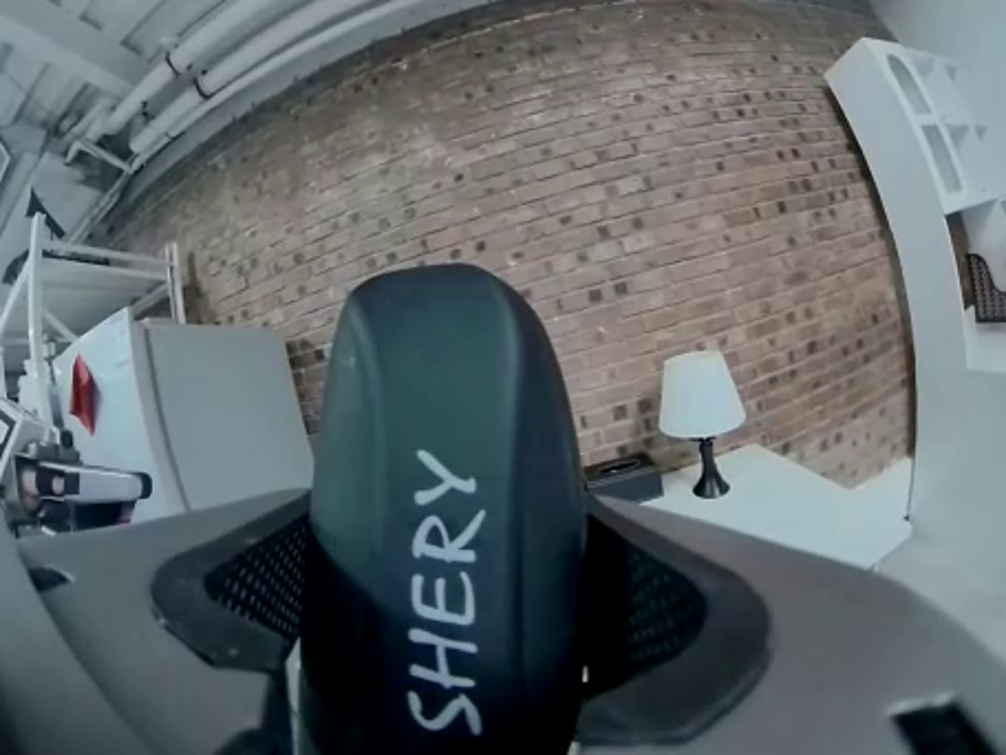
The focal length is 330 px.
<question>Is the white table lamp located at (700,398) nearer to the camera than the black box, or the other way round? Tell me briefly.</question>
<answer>The white table lamp sits closer.</answer>
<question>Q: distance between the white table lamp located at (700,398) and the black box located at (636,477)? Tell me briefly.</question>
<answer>My estimate is 27.8 centimetres.</answer>
